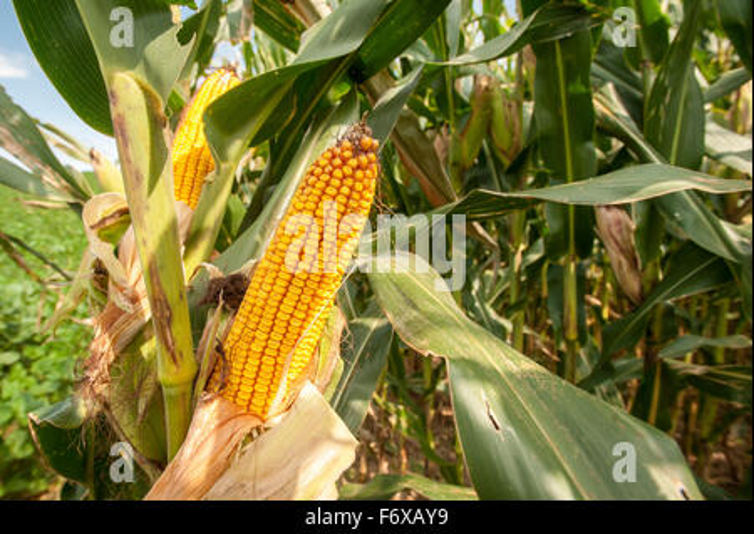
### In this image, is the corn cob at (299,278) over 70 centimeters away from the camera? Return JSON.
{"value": false}

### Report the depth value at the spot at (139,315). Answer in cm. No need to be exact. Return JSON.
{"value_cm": 36}

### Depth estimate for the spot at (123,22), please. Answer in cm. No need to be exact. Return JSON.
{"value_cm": 28}

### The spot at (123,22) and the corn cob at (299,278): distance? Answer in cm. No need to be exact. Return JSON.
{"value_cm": 16}

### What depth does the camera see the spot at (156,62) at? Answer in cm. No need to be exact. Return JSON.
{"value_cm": 28}

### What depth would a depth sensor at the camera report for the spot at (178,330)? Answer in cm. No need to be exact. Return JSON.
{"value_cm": 30}

